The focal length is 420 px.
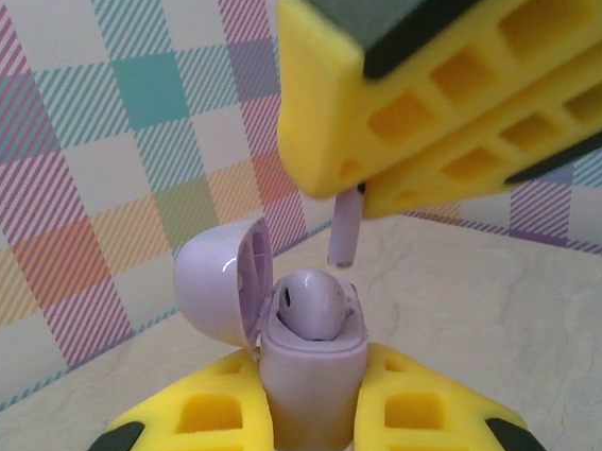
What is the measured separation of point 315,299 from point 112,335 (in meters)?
0.581

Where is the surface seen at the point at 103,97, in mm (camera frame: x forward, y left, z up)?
(517, 245, 160)

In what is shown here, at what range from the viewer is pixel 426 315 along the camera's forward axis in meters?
0.501

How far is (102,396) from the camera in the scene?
0.467 metres

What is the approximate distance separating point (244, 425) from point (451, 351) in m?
0.425

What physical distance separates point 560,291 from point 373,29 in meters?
0.551

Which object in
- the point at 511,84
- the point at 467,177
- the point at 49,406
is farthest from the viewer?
the point at 49,406

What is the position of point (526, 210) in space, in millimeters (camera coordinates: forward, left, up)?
(665, -366, 24)

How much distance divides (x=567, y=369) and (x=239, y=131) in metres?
0.528

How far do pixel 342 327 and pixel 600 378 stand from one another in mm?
419

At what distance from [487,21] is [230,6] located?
64.9 cm

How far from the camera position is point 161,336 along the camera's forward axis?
551 mm

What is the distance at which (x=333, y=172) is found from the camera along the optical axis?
0.076m

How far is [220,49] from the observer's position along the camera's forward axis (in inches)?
24.16

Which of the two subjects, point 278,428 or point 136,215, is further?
point 136,215

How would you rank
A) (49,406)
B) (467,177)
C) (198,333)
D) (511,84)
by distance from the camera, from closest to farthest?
(511,84)
(467,177)
(49,406)
(198,333)

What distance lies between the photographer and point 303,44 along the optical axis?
0.220 feet

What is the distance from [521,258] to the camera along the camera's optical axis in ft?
1.903

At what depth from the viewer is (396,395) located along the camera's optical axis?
0.067 metres

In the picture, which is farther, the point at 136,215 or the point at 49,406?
the point at 136,215

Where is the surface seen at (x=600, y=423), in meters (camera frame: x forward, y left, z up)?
(0.335, -0.245, -0.162)

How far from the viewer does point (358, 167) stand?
76 mm
